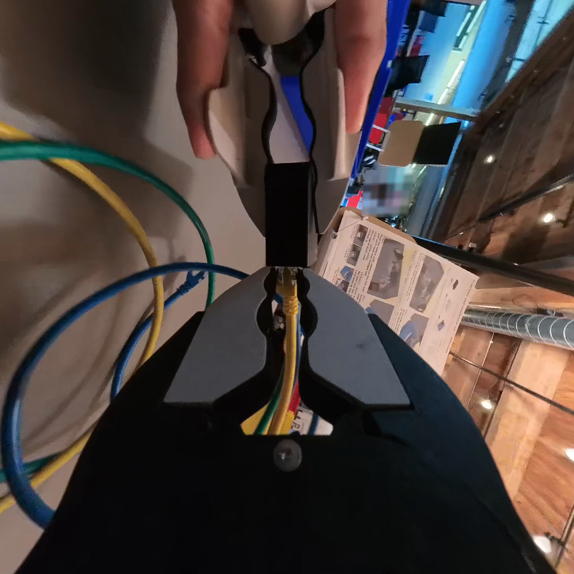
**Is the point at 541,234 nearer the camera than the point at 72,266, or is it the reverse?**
the point at 72,266

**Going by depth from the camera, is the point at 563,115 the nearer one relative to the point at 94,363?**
no

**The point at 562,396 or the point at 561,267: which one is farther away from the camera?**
the point at 562,396

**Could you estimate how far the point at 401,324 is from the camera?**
roughly 0.5 m

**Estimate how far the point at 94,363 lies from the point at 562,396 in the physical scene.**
roughly 4.0 m

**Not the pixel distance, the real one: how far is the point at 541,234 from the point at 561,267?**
roughly 2.3 m

